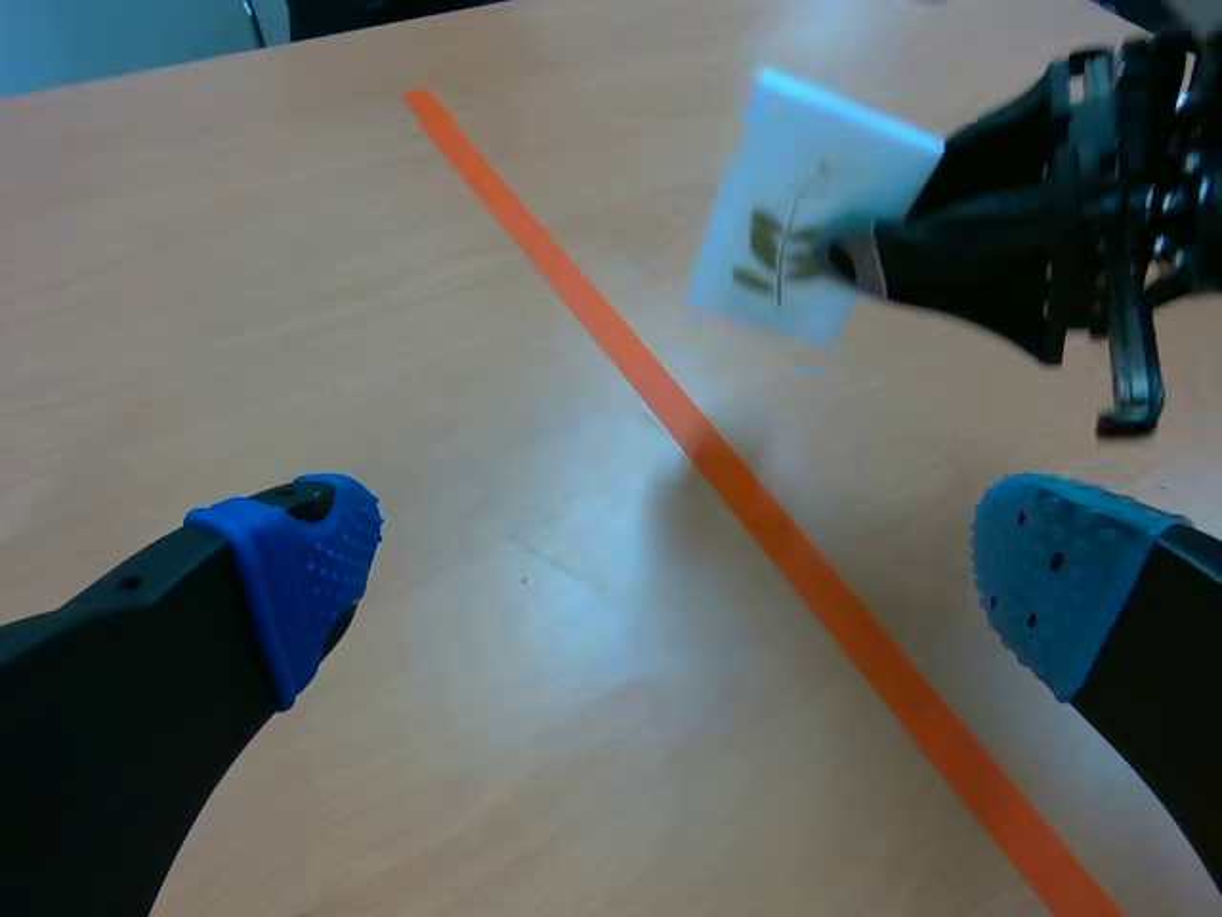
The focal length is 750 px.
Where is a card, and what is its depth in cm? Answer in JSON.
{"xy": [821, 157], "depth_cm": 23.5}
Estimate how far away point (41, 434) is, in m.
0.311
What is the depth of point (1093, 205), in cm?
19.6
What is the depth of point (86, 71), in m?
0.820
